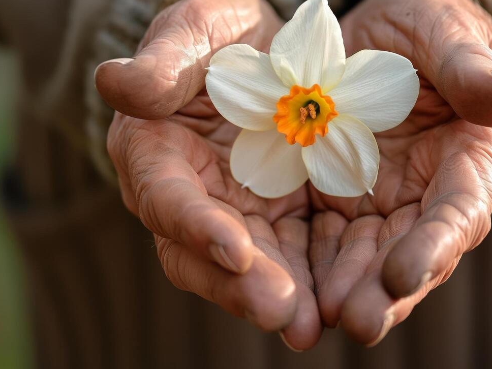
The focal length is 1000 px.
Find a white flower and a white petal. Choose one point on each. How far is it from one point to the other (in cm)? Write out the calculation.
White flower: at (309, 106), depth ≈ 38.7 cm
White petal: at (309, 47), depth ≈ 37.9 cm
Offset across the image ≈ 2.2 cm
Depth offset = 38.7 - 37.9 = 0.8 cm
Total distance = sqrt(offset across the image^2 + depth offset^2) = sqrt(2.2^2 + 0.8^2) = 2.3 cm
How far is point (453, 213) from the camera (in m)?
0.32
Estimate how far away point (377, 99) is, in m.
0.38
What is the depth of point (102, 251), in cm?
52.9
